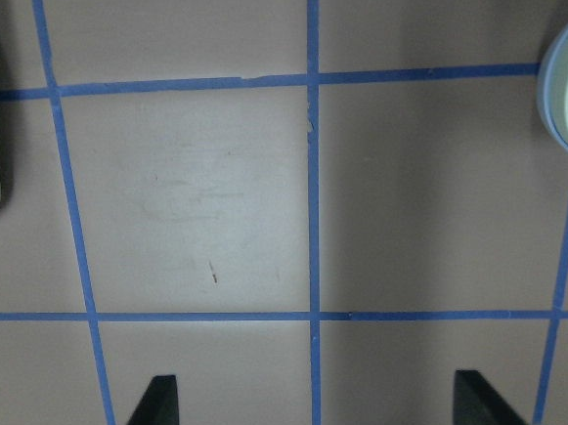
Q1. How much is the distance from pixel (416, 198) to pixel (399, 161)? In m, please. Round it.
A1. 0.04

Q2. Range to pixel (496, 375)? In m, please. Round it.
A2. 0.48

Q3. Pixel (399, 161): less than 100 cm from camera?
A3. Yes

